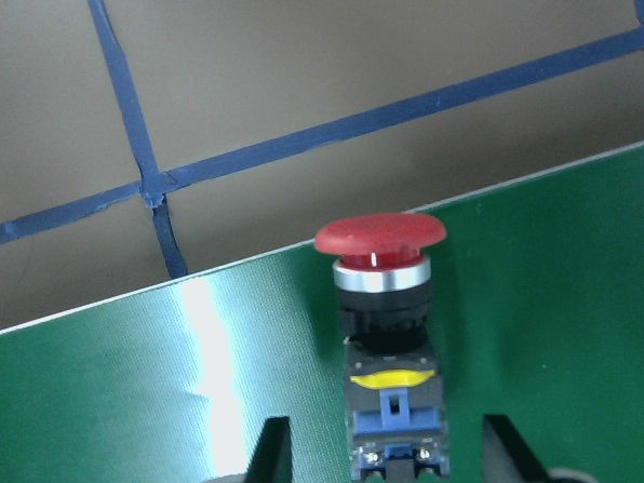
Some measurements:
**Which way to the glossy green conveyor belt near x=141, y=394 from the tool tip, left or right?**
Left, judging by the image.

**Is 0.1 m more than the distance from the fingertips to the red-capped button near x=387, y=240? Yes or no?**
yes

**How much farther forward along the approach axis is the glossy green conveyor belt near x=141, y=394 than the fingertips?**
The glossy green conveyor belt near x=141, y=394: 2.5 cm.

